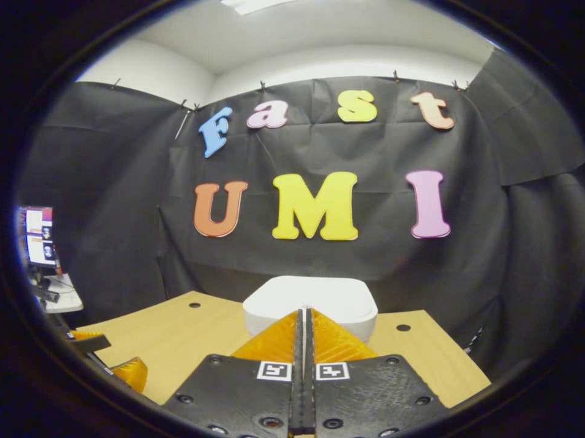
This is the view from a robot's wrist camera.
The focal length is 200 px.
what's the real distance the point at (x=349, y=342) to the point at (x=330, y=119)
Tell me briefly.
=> roughly 97.5 cm
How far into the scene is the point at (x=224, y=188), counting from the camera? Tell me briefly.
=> About 92.0 cm.
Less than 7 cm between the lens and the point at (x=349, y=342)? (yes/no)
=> No
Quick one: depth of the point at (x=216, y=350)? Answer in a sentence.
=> I'd estimate 42.8 cm.
